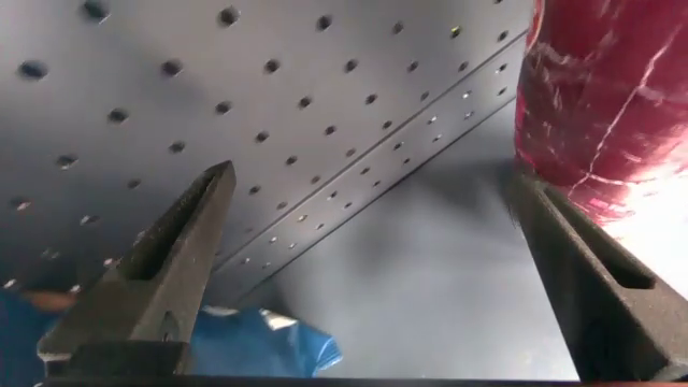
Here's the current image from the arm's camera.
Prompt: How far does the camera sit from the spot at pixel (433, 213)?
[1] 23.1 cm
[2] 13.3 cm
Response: [1] 23.1 cm

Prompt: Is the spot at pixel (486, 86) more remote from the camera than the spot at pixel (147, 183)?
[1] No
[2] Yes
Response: [2] Yes

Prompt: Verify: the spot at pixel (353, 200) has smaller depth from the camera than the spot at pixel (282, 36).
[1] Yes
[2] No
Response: [2] No

